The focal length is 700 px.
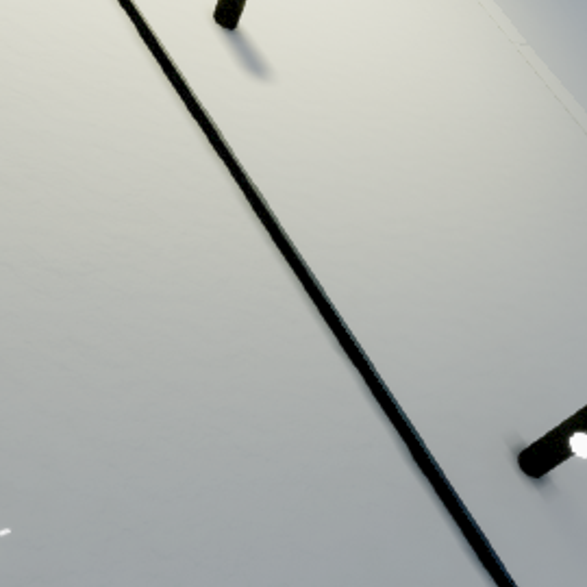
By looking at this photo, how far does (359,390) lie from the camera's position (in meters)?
4.44

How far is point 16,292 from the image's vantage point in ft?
12.7

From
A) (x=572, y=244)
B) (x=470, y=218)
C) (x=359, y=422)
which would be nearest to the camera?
(x=359, y=422)

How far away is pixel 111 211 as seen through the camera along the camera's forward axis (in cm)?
455

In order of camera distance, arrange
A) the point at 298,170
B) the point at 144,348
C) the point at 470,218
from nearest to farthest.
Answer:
the point at 144,348, the point at 298,170, the point at 470,218

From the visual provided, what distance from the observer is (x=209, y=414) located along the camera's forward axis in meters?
3.85

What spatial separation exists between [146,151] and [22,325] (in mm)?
1752

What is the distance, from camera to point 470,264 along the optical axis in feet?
18.4

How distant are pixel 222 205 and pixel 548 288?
2.86m

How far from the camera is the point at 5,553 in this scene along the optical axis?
9.66ft

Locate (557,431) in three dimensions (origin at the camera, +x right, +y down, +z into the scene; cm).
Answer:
(166, 87, 416)

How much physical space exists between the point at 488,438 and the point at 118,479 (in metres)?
2.39

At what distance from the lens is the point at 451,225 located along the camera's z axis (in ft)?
19.2

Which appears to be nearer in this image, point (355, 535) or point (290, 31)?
point (355, 535)

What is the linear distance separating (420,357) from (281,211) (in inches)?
54.5

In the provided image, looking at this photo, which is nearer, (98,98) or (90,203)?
(90,203)

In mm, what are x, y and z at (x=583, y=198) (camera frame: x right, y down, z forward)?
(3003, -920, 7279)

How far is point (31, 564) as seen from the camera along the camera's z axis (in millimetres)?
2947

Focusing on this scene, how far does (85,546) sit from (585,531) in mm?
3122

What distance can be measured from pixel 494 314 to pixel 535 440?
111cm

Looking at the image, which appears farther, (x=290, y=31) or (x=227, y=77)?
(x=290, y=31)

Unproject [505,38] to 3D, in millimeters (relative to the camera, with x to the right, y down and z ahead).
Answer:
(2588, -2963, 8968)

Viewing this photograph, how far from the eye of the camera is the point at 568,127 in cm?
823
